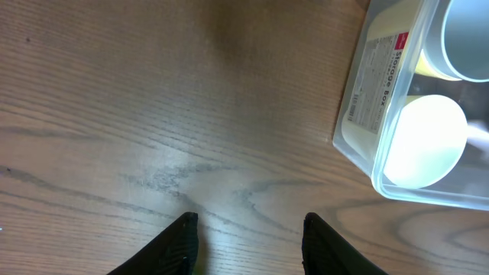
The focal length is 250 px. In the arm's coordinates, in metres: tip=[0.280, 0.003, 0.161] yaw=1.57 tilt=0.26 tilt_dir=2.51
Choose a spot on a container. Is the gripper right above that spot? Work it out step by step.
Container: at (396, 77)
Going straight down, the gripper lands at: (219, 131)
Offset right in the image ≈ 0.125 m
Offset up in the image ≈ 0.057 m
Image right, in the arm's axes = (cos(yaw), sin(yaw)) = (cos(1.57), sin(1.57)) = (0.001, 1.000)
Image up, in the arm's axes = (-sin(yaw), cos(yaw)) = (-1.000, 0.001)
Move = offset right · image right + offset up · image up = 0.125 · (0.001, 1.000) + 0.057 · (-1.000, 0.001) = (-0.057, 0.125) m
New position = tip + move = (0.280, 0.003) + (-0.057, 0.125) = (0.223, 0.128) m
Distance to move = √((-0.057)² + 0.125²) = 0.137 m
Lined up (within 0.02 m)? 0.137 ≥ 0.02, so no
